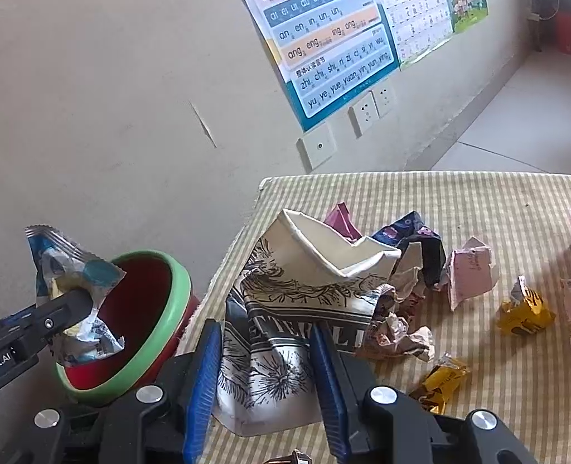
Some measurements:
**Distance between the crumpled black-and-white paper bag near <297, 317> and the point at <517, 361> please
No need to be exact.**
235 mm

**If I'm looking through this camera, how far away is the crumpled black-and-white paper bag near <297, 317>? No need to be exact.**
120 mm

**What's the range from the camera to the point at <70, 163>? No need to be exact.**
481 mm

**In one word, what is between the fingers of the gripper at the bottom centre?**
Wrapper

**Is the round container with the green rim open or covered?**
Open at the top

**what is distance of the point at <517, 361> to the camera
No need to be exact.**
227 mm

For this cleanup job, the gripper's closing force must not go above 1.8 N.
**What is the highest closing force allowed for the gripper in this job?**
The highest closing force allowed is 1.8 N.

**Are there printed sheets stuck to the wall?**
Yes, there are

